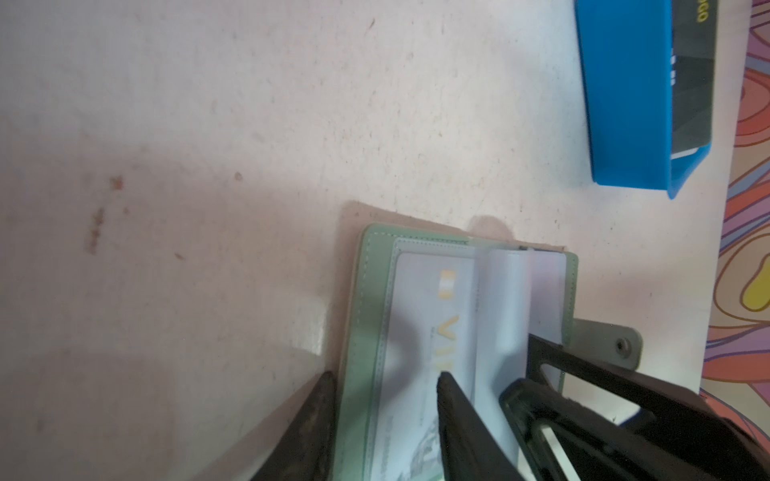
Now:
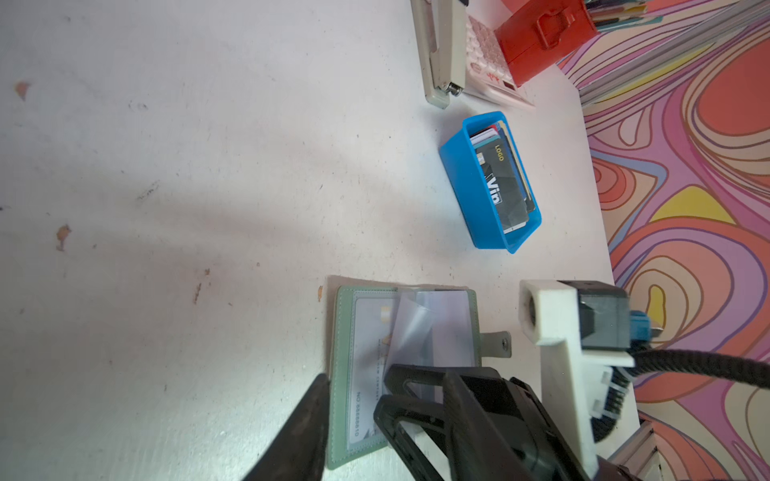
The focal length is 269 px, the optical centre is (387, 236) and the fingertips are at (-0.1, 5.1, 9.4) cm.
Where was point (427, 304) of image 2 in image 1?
[514, 272]
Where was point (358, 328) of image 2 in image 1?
[398, 303]
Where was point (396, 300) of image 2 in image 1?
[467, 261]
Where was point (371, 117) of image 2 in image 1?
out of view
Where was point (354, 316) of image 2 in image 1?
[392, 282]
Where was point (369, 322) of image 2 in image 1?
[419, 296]
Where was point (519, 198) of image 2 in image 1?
[708, 101]
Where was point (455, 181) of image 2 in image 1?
[597, 61]
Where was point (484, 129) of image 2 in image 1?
out of view
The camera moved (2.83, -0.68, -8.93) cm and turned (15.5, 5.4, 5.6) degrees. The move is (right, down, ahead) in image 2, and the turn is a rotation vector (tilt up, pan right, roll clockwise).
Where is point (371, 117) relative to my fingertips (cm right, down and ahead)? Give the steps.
In image 1: out of view, so can't triangulate
Depth ≈ 23.9 cm
Right of the camera ≈ -1.5 cm
Down from the camera ≈ -9.9 cm
Offset = (right, down, depth) - fingertips = (-1.5, -9.9, 23.9) - (-0.1, 5.1, 9.4) = (-1.4, -15.0, 14.5) cm
Between the fingers? no
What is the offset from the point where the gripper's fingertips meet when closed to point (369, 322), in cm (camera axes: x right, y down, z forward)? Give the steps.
In image 1: (419, 296)
Lens distortion: small
Without the rotation = (419, 296) rotated by (-15.5, -5.4, -5.6) degrees = (405, 376)
Parallax in y = 376 - 322 = 54 px
Pixels from centre = 376 - 236 = 140 px
Depth = (focal length × move down - pixels from centre × move ahead) / parallax = (269 × (-0.68) - 140 × (-8.93)) / 54 = (-182.92 - (-1250.2)) / 54 = 1067.28 / 54 = 19.8 cm
Right of the camera ≈ -1.3 cm
Down from the camera ≈ 5.9 cm
Offset = (right, down, depth) - fingertips = (-1.3, 5.9, 19.8) - (-0.1, 5.1, 9.4) = (-1.2, 0.8, 10.4) cm
Between the fingers? no
